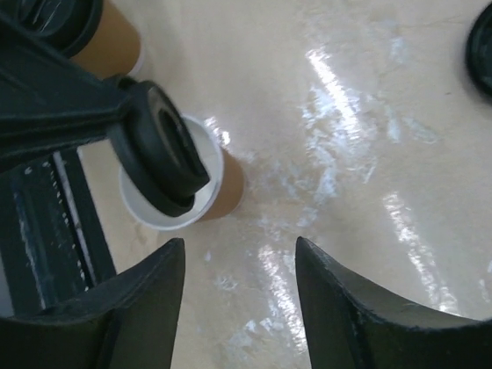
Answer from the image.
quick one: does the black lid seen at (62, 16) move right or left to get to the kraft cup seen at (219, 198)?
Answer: right
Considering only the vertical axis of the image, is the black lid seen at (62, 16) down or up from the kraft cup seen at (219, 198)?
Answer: up
